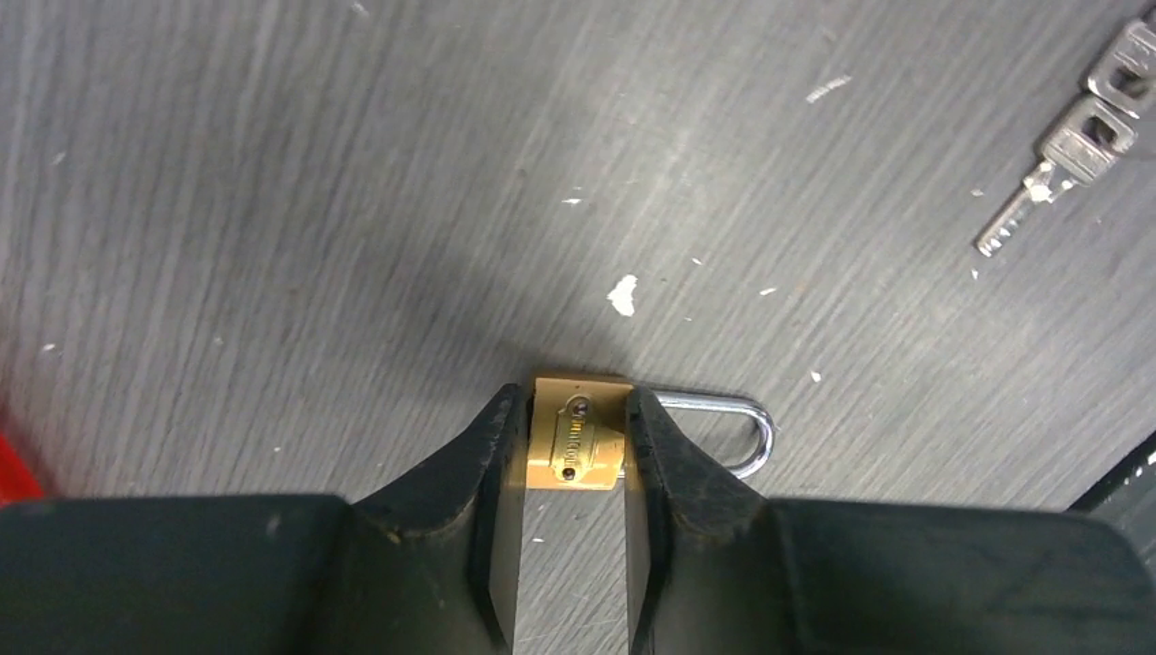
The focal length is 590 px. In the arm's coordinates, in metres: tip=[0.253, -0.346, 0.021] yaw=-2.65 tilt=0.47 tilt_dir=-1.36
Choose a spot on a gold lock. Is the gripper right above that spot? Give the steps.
Gold lock: pixel (575, 453)
Spot straight below the gripper: (567, 401)
Gap right in the picture ≈ 0.001 m
Gap up in the picture ≈ -0.012 m
Picture right, in the arm's axes = (cos(yaw), sin(yaw)) = (cos(-2.65), sin(-2.65)) = (-0.882, -0.472)
Picture up, in the arm's axes = (-sin(yaw), cos(yaw)) = (0.472, -0.882)
Move = gap right * picture right + gap up * picture up = 0.001 * (-0.882, -0.472) + (-0.012) * (0.472, -0.882) = (-0.007, 0.010) m
Target = tip + move = (0.253, -0.346) + (-0.007, 0.010) = (0.246, -0.336) m
Length of the move = sqrt((-0.007)^2 + 0.010^2) = 0.012 m
Lined up (within 0.02 m)? 0.012 < 0.02, so yes
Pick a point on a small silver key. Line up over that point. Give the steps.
Small silver key: pixel (1089, 139)
Spot straight below the gripper: (567, 401)
Gap right in the picture ≈ 0.127 m
Gap up in the picture ≈ 0.061 m
Picture right, in the arm's axes = (cos(yaw), sin(yaw)) = (cos(-2.65), sin(-2.65)) = (-0.882, -0.472)
Picture up, in the arm's axes = (-sin(yaw), cos(yaw)) = (0.472, -0.882)
Move = gap right * picture right + gap up * picture up = 0.127 * (-0.882, -0.472) + 0.061 * (0.472, -0.882) = (-0.083, -0.114) m
Target = tip + move = (0.253, -0.346) + (-0.083, -0.114) = (0.170, -0.460) m
Length of the move = sqrt((-0.083)^2 + (-0.114)^2) = 0.141 m
Lined up to begin with (within 0.02 m)? 0.141 >= 0.02, so no
